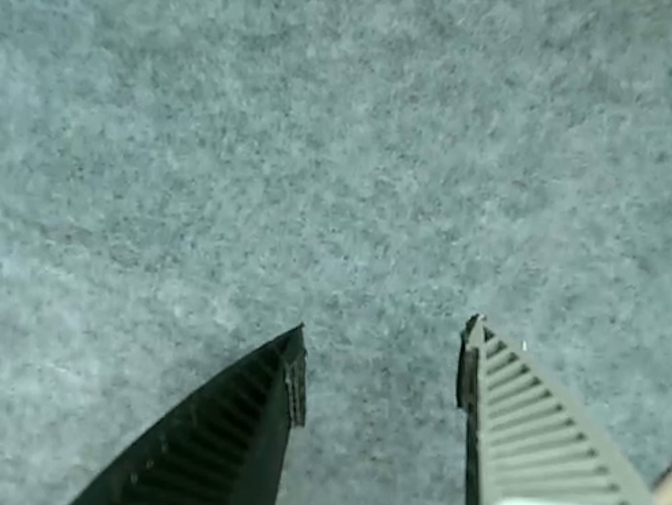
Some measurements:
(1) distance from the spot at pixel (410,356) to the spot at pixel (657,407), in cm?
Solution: I get 5.9 cm.
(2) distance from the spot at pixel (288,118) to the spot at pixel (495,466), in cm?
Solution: I get 7.8 cm.
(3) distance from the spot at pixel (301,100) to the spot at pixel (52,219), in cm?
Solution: I get 5.9 cm.
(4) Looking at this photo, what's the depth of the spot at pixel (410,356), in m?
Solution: Maybe 0.140 m.
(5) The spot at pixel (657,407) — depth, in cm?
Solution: About 14.3 cm from the camera.
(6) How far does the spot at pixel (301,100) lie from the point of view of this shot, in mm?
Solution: I'd say 127 mm.
